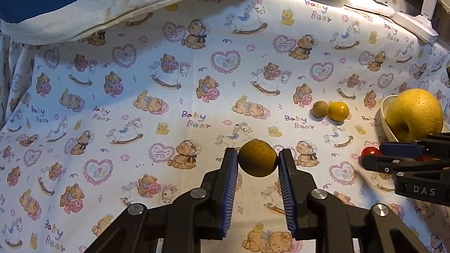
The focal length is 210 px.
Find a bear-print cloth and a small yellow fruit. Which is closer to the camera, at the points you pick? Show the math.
Bear-print cloth: pixel (108, 121), depth ≈ 21.1 cm
Small yellow fruit: pixel (257, 157), depth ≈ 11.6 cm
Compare the depths: 11.6 < 21.1
Closer: small yellow fruit
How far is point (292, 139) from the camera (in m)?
0.243
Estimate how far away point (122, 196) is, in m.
0.146
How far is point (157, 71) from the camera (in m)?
0.240
